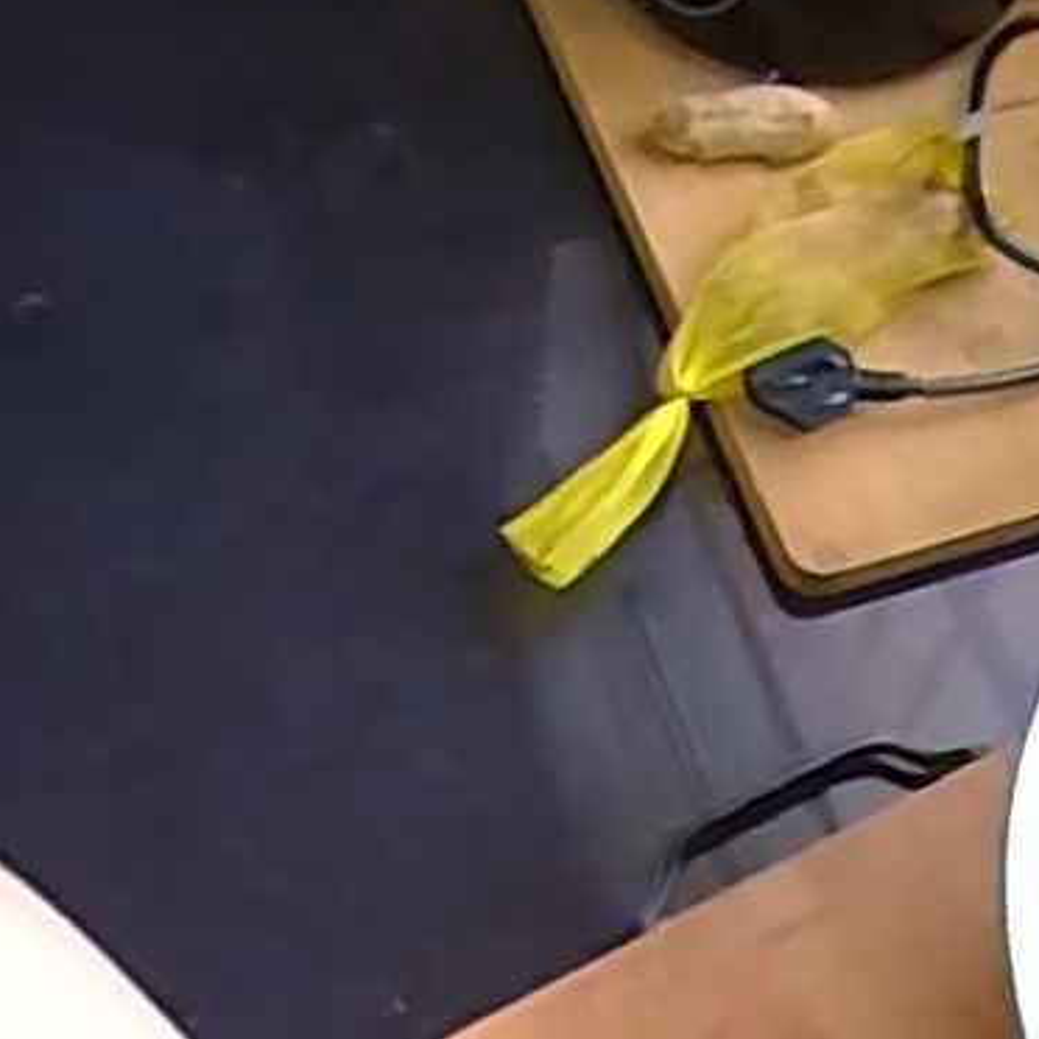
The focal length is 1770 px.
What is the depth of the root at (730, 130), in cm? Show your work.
Endpoints: (645, 126), (842, 126)
True size ≈ 7.5 cm
Apparent size = 842 − 645 = 197 px
Depth = focal length × true size ÷ apparent size = 1770 × 7.5 ÷ 197 = 67.4 cm
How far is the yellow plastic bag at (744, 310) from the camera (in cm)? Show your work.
Endpoints: (503, 526), (960, 165)
True size ≈ 20.2 cm
Apparent size = √((960 − 503)² + (526 − 165)²) = 582 px
Depth = focal length × true size ÷ apparent size = 1770 × 20.2 ÷ 582 = 61.4 cm
